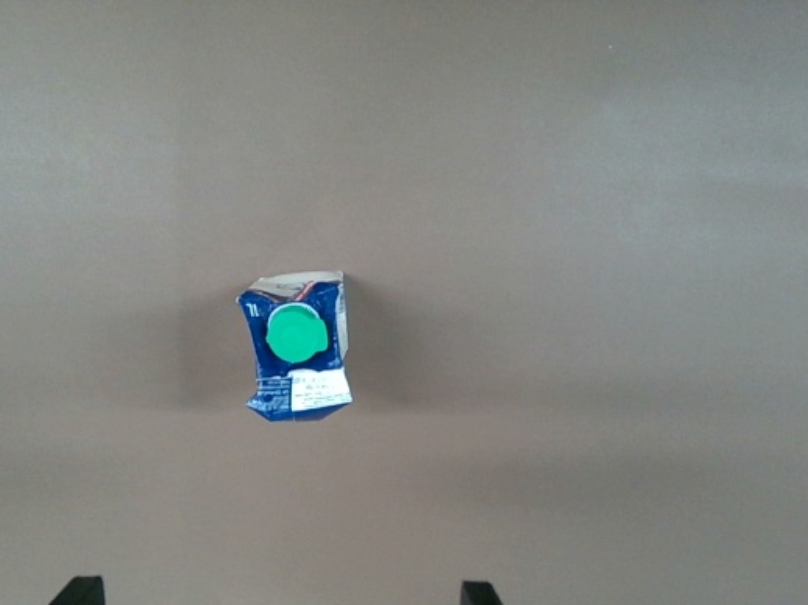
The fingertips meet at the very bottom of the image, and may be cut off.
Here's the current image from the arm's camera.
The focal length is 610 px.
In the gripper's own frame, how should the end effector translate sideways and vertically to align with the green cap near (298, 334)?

0.4 centimeters to the left, 6.3 centimeters up

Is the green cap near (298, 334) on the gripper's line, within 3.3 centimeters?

no

